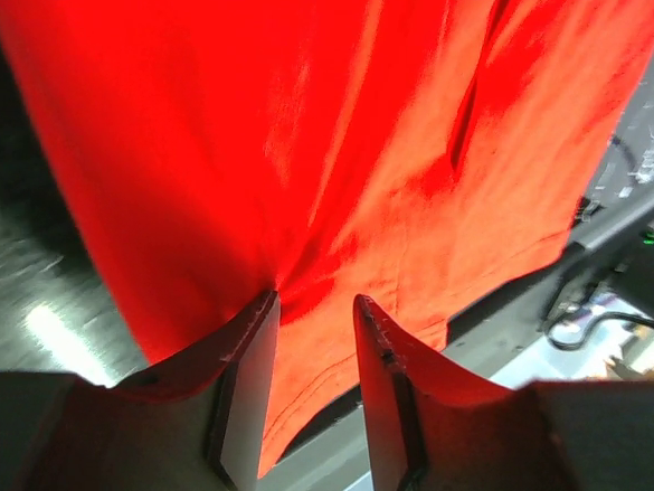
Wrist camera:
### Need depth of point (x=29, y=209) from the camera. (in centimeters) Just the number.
8.9

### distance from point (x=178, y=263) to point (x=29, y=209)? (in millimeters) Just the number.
38

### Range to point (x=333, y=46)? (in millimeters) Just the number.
111

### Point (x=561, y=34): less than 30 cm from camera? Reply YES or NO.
YES

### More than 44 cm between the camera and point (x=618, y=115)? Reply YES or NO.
NO

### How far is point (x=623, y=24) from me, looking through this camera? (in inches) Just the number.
7.2

